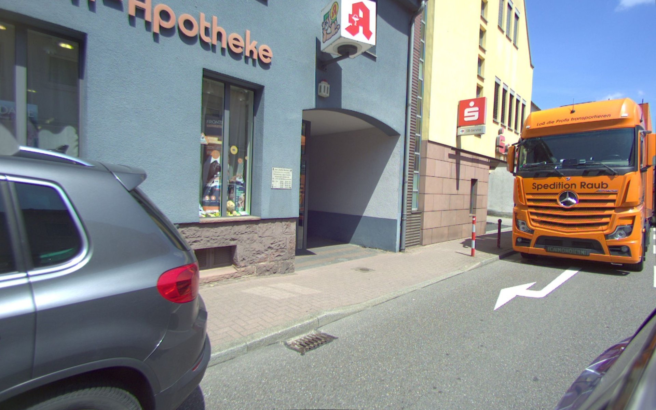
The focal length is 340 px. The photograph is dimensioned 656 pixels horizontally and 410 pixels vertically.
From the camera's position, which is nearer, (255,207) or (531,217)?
(255,207)

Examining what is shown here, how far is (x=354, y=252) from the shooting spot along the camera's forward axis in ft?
27.4

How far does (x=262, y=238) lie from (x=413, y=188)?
516 cm

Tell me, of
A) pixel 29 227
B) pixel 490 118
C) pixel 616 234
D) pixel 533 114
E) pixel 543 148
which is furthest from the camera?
pixel 490 118

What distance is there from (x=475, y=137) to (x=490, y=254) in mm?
5023

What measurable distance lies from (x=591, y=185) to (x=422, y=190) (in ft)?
12.6

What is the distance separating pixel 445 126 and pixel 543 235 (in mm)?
4017

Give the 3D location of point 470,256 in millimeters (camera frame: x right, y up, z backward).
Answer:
(3651, -1326, -8410)

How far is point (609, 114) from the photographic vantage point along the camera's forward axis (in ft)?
24.4

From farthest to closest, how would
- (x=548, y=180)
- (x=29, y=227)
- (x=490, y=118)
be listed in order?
1. (x=490, y=118)
2. (x=548, y=180)
3. (x=29, y=227)

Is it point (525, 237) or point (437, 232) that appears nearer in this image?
point (525, 237)

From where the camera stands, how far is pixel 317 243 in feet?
30.9

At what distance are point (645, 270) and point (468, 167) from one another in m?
5.54

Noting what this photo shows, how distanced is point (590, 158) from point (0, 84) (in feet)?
39.4

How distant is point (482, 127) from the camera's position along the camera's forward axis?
10860 mm

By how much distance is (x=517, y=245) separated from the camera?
861 cm

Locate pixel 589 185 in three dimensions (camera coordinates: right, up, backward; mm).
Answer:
(5799, 328, -7408)

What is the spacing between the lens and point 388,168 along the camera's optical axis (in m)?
8.87

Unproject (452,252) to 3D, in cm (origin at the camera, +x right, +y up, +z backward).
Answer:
(334, -128, -879)

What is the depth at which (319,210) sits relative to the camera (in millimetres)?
10708

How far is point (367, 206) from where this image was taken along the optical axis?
941 cm

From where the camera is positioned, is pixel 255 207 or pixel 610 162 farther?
pixel 610 162

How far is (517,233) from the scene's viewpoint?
28.1ft
